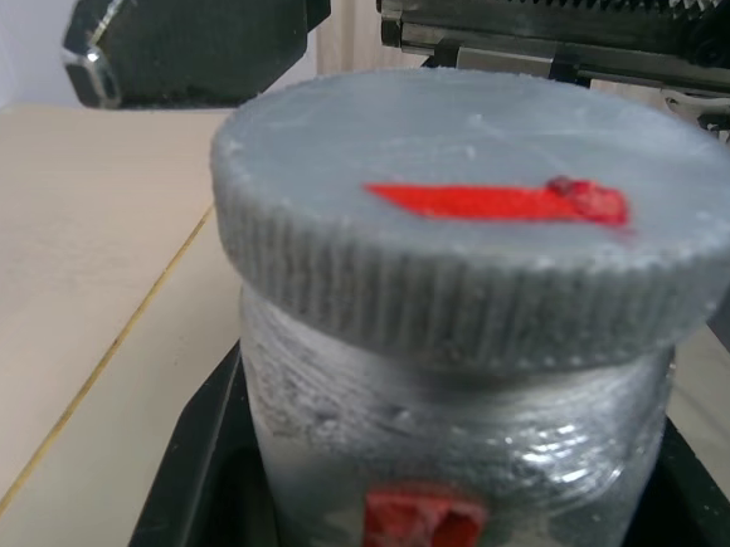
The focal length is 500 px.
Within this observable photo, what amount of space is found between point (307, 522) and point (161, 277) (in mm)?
341

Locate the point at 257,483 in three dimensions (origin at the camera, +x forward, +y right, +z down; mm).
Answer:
(62, -14, 26)

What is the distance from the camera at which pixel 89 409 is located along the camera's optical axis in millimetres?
268

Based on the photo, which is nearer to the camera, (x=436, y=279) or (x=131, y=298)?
(x=436, y=279)

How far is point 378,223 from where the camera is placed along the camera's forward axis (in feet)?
0.167

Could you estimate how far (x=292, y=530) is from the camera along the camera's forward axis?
6.1 centimetres

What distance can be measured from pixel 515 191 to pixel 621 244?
1.3 centimetres

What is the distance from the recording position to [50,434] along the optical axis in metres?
0.254

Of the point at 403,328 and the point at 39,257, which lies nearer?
the point at 403,328

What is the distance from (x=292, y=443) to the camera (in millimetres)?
58

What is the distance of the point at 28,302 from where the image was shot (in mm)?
341

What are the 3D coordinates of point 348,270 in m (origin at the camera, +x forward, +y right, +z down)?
(0.052, -0.002, 0.000)

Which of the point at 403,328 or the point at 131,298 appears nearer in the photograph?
the point at 403,328

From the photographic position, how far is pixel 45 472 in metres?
0.236

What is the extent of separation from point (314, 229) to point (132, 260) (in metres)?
0.373

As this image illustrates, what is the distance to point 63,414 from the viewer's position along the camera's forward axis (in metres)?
0.265

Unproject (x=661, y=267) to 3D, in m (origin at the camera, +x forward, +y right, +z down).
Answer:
(0.050, 0.029, -0.001)

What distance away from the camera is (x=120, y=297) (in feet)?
1.136

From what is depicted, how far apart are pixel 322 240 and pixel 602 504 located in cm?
4.7
